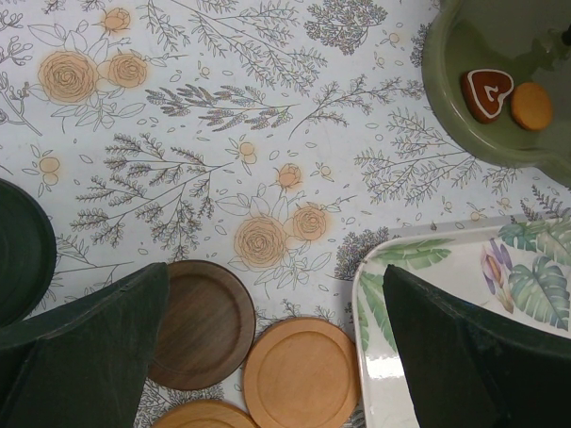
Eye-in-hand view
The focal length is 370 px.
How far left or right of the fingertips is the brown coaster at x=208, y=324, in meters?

left by 0.049 m

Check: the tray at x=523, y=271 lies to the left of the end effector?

no

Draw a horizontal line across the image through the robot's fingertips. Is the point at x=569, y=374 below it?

yes

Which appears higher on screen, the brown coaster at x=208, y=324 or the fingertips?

the fingertips

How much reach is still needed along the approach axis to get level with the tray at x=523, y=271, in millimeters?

about 91 mm

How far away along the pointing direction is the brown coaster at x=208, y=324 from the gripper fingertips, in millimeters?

about 33 mm

